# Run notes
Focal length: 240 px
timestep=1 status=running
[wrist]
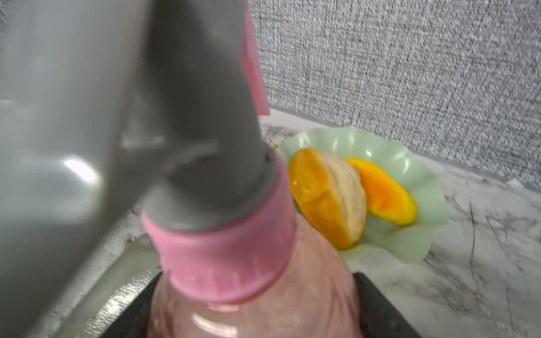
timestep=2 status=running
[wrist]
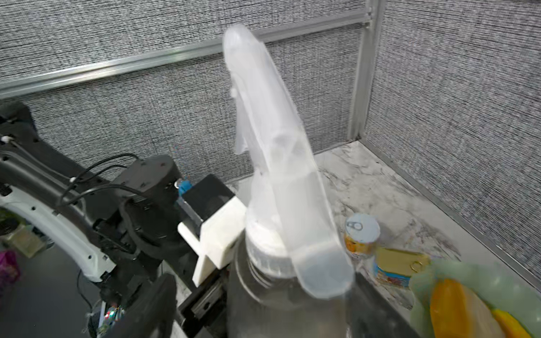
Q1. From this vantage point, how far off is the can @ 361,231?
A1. 21.7 inches.

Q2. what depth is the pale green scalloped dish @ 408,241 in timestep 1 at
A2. 11.4 inches.

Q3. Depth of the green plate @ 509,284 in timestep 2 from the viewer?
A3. 18.2 inches.

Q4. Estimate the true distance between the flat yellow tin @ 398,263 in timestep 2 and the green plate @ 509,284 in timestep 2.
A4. 7.0 inches.

